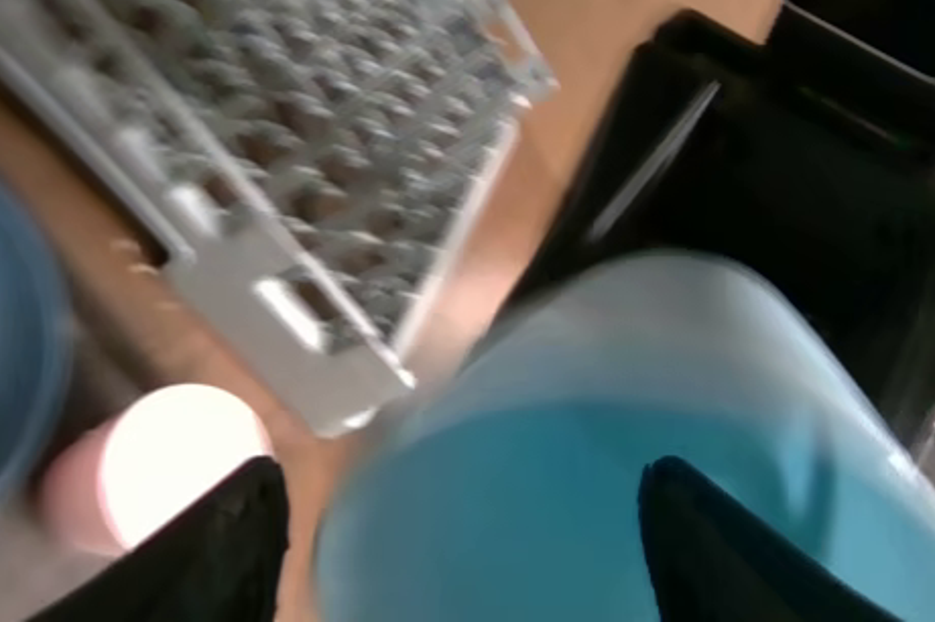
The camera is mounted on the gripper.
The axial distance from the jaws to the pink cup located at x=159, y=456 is 14 cm.
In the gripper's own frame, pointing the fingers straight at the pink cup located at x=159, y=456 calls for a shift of 13 cm left and 13 cm down.
